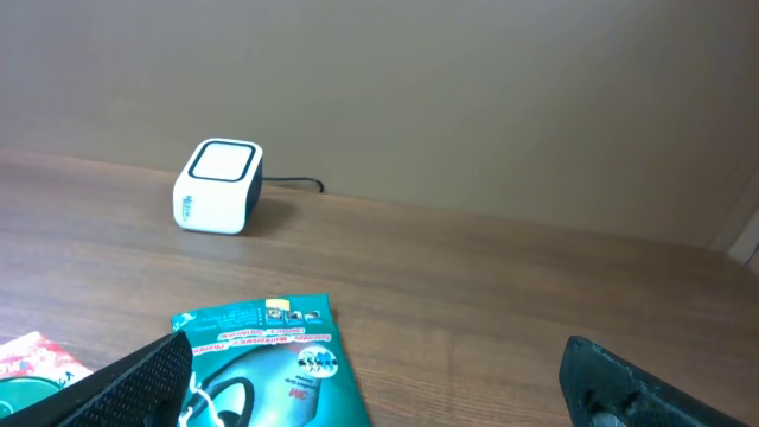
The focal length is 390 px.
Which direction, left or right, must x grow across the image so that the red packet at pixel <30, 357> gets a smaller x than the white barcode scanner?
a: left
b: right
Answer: b: right
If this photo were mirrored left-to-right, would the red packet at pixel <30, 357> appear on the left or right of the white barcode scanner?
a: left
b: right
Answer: b: right
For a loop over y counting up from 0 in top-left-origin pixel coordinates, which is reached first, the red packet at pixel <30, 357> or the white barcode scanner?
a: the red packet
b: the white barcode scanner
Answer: b: the white barcode scanner
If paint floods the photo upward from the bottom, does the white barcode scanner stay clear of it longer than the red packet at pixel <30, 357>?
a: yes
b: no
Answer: a: yes
